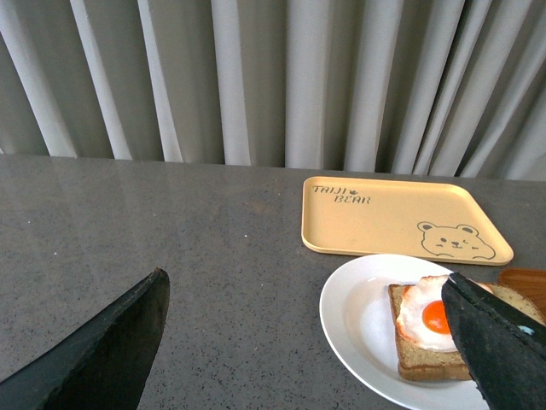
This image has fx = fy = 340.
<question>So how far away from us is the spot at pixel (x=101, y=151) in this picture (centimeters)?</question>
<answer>About 79.5 centimeters.</answer>
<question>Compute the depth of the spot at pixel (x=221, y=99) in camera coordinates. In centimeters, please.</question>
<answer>Close to 65.2 centimeters.</answer>
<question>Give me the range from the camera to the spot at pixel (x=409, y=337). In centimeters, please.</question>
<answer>About 34.4 centimeters from the camera.</answer>
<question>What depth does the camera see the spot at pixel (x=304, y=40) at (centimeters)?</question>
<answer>Roughly 57.2 centimeters from the viewpoint.</answer>
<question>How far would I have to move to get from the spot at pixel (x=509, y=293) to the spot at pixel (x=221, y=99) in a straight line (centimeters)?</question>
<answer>Approximately 54.7 centimeters.</answer>
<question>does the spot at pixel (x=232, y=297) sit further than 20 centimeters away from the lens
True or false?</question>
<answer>True</answer>
